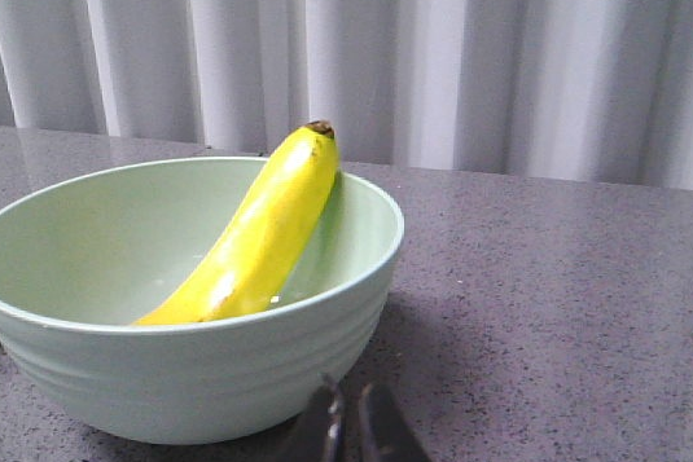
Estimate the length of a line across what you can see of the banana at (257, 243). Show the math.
Physical span ≈ 4.3 cm
Edge pixels: (230, 221), (291, 271)
Apparent span = √((291 - 230)² + (271 - 221)²) = 79 px
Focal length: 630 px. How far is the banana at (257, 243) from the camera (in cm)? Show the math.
Depth = focal length · physical span / apparent span = 630 · 4.3 / 79 = 34.3 cm
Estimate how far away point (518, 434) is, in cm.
30.5
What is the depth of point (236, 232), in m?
0.34
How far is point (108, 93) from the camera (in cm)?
78.1
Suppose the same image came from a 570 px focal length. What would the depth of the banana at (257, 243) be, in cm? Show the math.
Depth = focal length · physical span / apparent span = 570 · 4.3 / 79 = 31.0 cm
